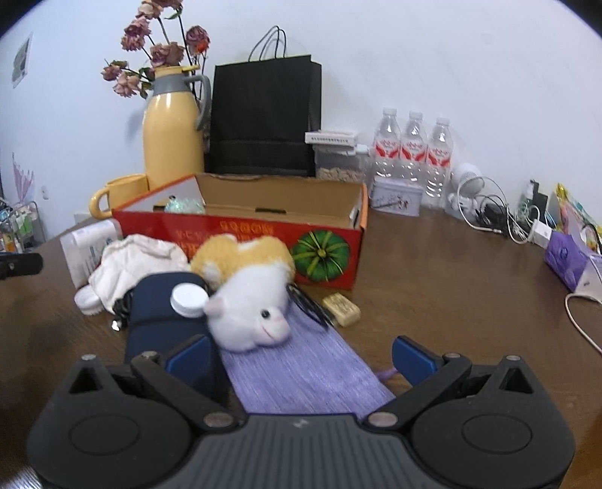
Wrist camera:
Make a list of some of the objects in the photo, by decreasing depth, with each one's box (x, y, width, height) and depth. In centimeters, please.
- clear water bottle: [372, 108, 29, 69], 57.0 cm
- clear water bottle: [421, 117, 32, 91], 55.9 cm
- clear water bottle: [400, 111, 27, 72], 55.6 cm
- black paper bag: [208, 55, 113, 121], 55.3 cm
- white round cap: [355, 144, 14, 11], 51.3 cm
- red cardboard box: [113, 174, 255, 115], 48.7 cm
- yellow thermos jug: [143, 66, 68, 124], 47.4 cm
- white plastic bottle: [60, 219, 63, 70], 26.0 cm
- white cloth: [88, 234, 102, 79], 25.7 cm
- black eyeglasses: [286, 283, 48, 47], 24.9 cm
- yellow soap bar: [322, 293, 38, 34], 24.7 cm
- white round cap: [74, 285, 30, 31], 22.8 cm
- white round cap: [170, 282, 38, 36], 20.2 cm
- plush cat toy: [191, 235, 104, 117], 19.7 cm
- purple cloth: [221, 304, 173, 115], 19.6 cm
- dark blue case: [124, 272, 104, 129], 10.3 cm

